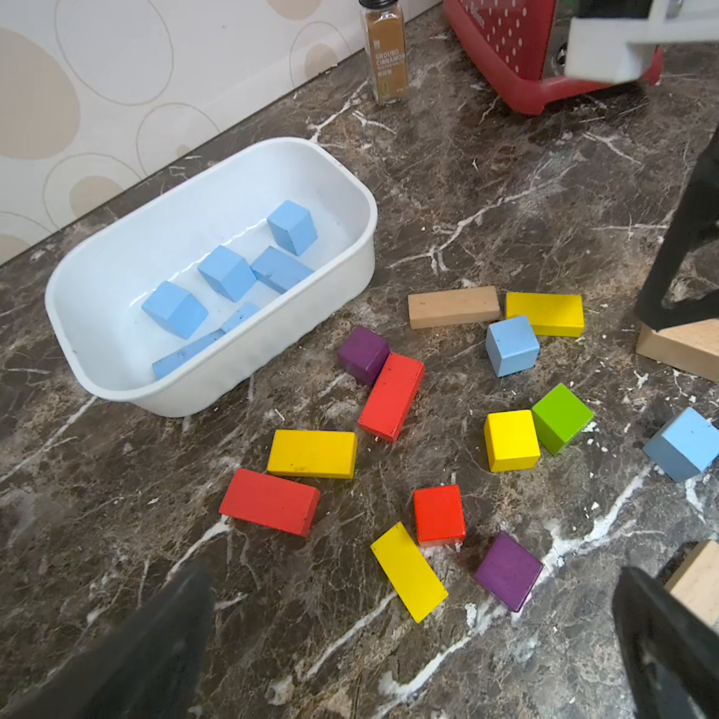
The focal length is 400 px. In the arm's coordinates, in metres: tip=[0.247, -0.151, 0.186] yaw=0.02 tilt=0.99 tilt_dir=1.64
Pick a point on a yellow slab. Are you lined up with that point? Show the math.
Yellow slab: pixel (416, 582)
Going straight down, the gripper lands at: (437, 597)
Offset right in the picture ≈ -0.013 m
Offset up in the picture ≈ 0.007 m
Picture right, in the arm's axes = (cos(yaw), sin(yaw)) = (cos(0.02), sin(0.02)) = (1.000, 0.020)
Picture up, in the arm's axes = (-sin(yaw), cos(yaw)) = (-0.020, 1.000)
Move = offset right * picture right + offset up * picture up = -0.013 * (1.000, 0.020) + 0.007 * (-0.020, 1.000) = (-0.013, 0.007) m
Goal = tip + move = (0.247, -0.151) + (-0.013, 0.007) = (0.234, -0.144) m
Distance to move = sqrt((-0.013)^2 + 0.007^2) = 0.015 m
Lined up (within 0.02 m)? 0.015 < 0.02, so yes
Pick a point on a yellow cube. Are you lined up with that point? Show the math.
Yellow cube: pixel (511, 438)
Going straight down, the gripper lands at: (437, 597)
Offset right in the picture ≈ 0.052 m
Offset up in the picture ≈ 0.085 m
Picture right, in the arm's axes = (cos(yaw), sin(yaw)) = (cos(0.02), sin(0.02)) = (1.000, 0.020)
Picture up, in the arm's axes = (-sin(yaw), cos(yaw)) = (-0.020, 1.000)
Move = offset right * picture right + offset up * picture up = 0.052 * (1.000, 0.020) + 0.085 * (-0.020, 1.000) = (0.050, 0.086) m
Goal = tip + move = (0.247, -0.151) + (0.050, 0.086) = (0.297, -0.065) m
Distance to move = sqrt(0.050^2 + 0.086^2) = 0.099 m
Lined up (within 0.02 m)? 0.099 >= 0.02, so no
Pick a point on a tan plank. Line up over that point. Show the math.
Tan plank: pixel (468, 305)
Going straight down, the gripper lands at: (437, 597)
Offset right in the picture ≈ 0.032 m
Offset up in the picture ≈ 0.198 m
Picture right, in the arm's axes = (cos(yaw), sin(yaw)) = (cos(0.02), sin(0.02)) = (1.000, 0.020)
Picture up, in the arm's axes = (-sin(yaw), cos(yaw)) = (-0.020, 1.000)
Move = offset right * picture right + offset up * picture up = 0.032 * (1.000, 0.020) + 0.198 * (-0.020, 1.000) = (0.028, 0.199) m
Goal = tip + move = (0.247, -0.151) + (0.028, 0.199) = (0.275, 0.048) m
Distance to move = sqrt(0.028^2 + 0.199^2) = 0.201 m
Lined up already (within 0.02 m)? 0.201 >= 0.02, so no
